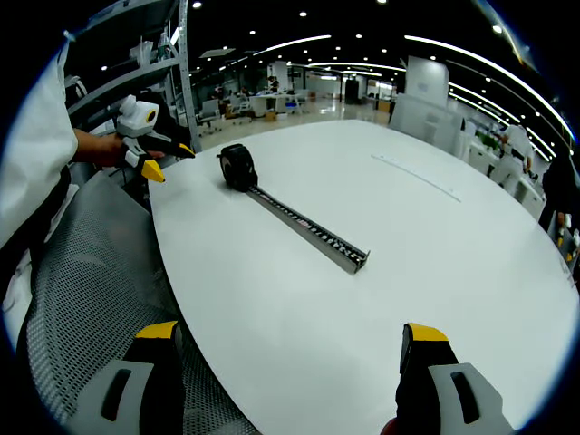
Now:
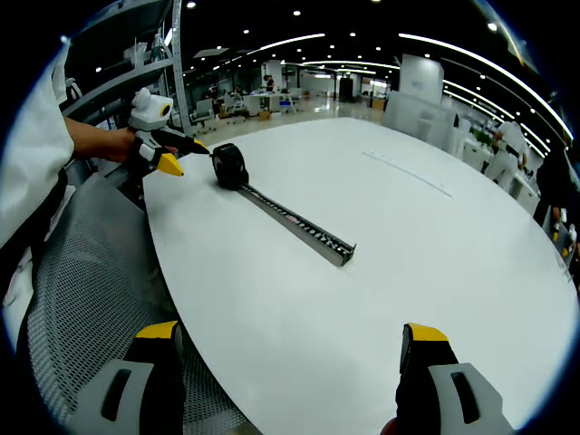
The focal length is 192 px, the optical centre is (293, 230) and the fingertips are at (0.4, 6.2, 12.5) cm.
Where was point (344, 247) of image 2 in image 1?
[358, 254]
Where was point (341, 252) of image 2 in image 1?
[354, 259]
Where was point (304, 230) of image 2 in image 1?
[315, 235]
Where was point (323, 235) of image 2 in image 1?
[336, 240]
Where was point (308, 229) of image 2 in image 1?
[320, 234]
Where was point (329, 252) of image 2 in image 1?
[342, 258]
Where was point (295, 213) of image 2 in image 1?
[307, 217]
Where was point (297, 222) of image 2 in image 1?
[309, 227]
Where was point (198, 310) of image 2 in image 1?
[200, 311]
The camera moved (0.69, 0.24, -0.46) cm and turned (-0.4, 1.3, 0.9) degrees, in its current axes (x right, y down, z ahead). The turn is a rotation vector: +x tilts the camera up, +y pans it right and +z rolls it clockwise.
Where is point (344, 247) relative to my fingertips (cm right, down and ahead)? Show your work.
Same point in image 1: (358, 254)
Lens distortion: small
Corrected for the turn = (358, 254) rotated by (0.4, -1.3, -0.9) degrees = (353, 251)
Parallax in x = 353 - 344 = 9 px, too small to triangulate
Estimated depth ~ 23.0 cm
Right of the camera ~ 6.4 cm
Down from the camera ~ 2.1 cm
Offset = (right, down, depth) - fingertips = (6.4, 2.1, 23.0) - (0.4, 6.2, 12.5) = (6.0, -4.1, 10.5) cm
Is that point where the fingertips would close? no
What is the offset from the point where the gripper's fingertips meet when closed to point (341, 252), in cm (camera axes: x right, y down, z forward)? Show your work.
Same point in image 1: (354, 259)
Lens distortion: small
Corrected for the turn = (354, 259) rotated by (0.4, -1.3, -0.9) degrees = (350, 257)
Parallax in x = 350 - 341 = 9 px, too small to triangulate
Estimated depth ~ 22.4 cm
Right of the camera = (x - centre x) * depth / focal length = (341 - 293) * 22.4 / 192 = 5.6 cm
Down from the camera = (y - centre y) * depth / focal length = (252 - 230) * 22.4 / 192 = 2.6 cm
Offset = (right, down, depth) - fingertips = (5.6, 2.6, 22.4) - (0.4, 6.2, 12.5) = (5.2, -3.6, 9.9) cm
Is that point where the fingertips would close? no
